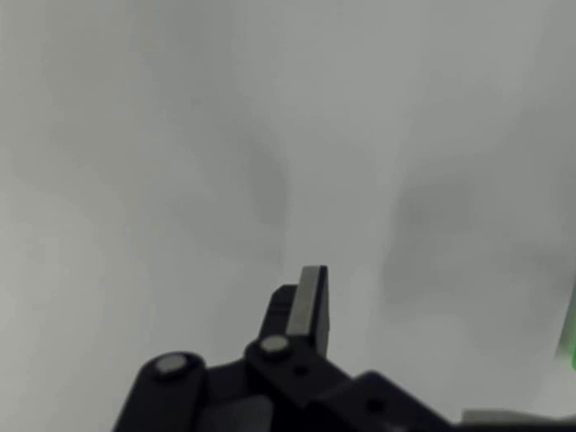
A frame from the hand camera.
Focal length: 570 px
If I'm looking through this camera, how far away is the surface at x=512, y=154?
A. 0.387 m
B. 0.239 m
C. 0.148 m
C
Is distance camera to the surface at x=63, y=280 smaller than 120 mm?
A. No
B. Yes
A
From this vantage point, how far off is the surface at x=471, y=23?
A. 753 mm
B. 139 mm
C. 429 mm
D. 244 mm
B
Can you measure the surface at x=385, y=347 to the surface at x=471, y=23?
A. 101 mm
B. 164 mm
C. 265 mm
A
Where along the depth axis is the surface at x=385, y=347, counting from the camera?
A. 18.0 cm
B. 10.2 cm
A
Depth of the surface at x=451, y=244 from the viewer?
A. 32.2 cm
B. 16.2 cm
B
